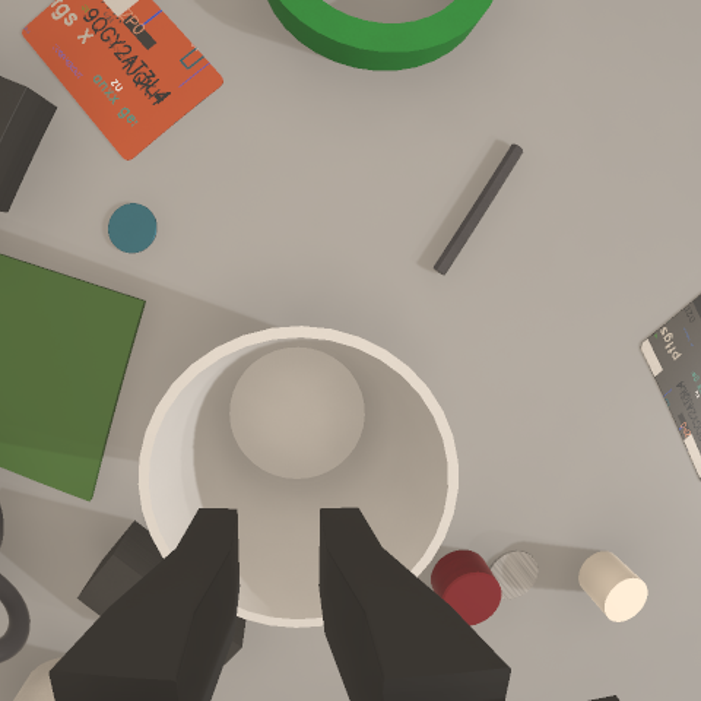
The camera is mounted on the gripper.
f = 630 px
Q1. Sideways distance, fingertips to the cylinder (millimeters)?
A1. 79 right

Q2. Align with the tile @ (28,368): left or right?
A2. left

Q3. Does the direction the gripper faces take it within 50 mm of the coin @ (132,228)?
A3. no

